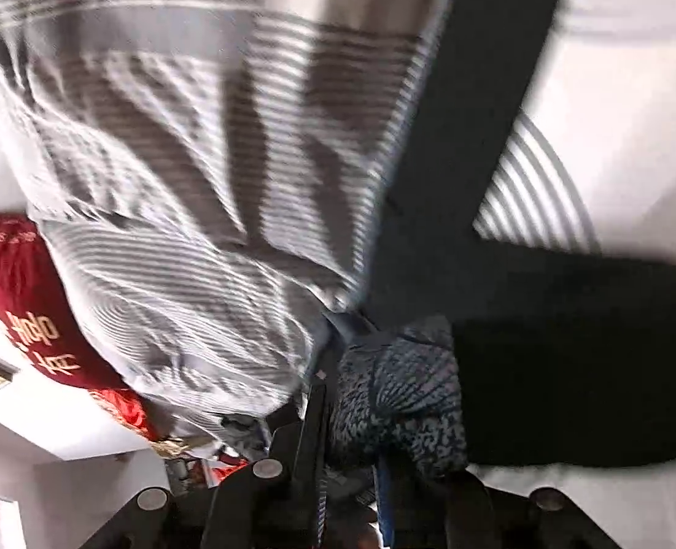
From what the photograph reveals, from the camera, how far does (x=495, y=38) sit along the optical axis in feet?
0.672

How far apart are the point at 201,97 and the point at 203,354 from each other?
2.006 feet

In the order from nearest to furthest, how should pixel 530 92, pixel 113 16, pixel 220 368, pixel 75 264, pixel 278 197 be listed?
pixel 530 92, pixel 113 16, pixel 278 197, pixel 75 264, pixel 220 368

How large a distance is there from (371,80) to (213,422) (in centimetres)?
118.1

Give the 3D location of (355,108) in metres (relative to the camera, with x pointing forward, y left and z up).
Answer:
(0.349, -0.017, 0.163)

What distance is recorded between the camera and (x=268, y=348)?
72.0 cm

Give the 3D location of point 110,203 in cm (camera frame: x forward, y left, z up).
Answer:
(47.1, 32.7, 10.7)

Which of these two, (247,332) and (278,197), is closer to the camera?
(278,197)

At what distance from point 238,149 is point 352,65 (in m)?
0.152

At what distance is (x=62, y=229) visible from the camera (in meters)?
0.553

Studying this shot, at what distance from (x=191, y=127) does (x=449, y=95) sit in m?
0.261

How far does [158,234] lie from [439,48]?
0.489 metres

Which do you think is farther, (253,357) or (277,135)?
(253,357)

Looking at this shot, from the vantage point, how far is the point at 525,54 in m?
0.186

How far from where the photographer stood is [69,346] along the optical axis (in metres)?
0.807

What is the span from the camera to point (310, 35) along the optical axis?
11.48 inches

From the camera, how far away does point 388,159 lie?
0.384 meters

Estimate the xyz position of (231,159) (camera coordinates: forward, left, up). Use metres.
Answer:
(0.394, 0.116, 0.128)

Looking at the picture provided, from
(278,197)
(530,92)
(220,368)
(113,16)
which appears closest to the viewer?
(530,92)

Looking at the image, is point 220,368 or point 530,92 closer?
point 530,92

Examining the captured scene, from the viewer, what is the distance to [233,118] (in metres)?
0.359

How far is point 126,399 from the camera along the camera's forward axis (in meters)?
1.150

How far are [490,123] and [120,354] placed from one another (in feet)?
2.970
